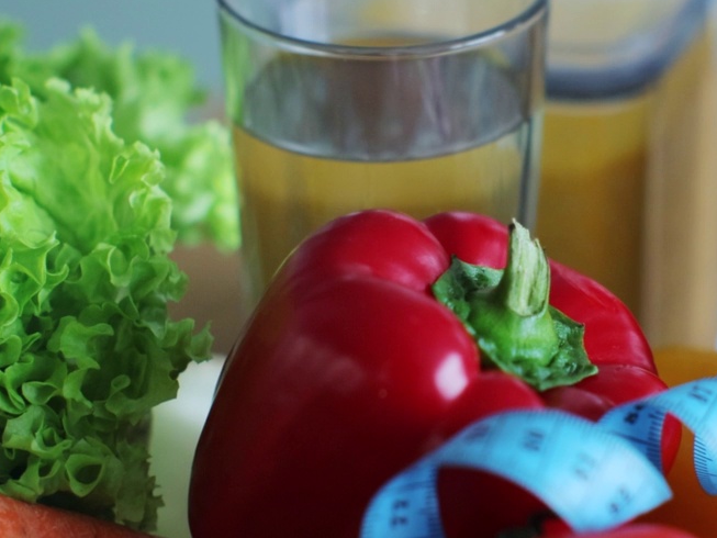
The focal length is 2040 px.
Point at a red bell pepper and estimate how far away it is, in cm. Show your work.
Position in the image: (392, 384)
Edges: (189, 499), (578, 275)
Size in the image = √((578 - 189)² + (499 - 275)²) = 449 px
Physical size ≈ 8.0 cm
Depth = focal length × physical size / size in the image = 2040 × 8.0 / 449 = 36.3 cm
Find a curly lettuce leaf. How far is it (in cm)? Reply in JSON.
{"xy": [134, 105], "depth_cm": 51.7}
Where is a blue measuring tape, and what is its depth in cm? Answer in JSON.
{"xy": [604, 479], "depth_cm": 33.4}
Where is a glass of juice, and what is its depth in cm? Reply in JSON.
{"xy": [379, 76], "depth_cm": 42.3}
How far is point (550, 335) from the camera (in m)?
0.37
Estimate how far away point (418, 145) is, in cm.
44.0
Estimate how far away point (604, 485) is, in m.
0.33
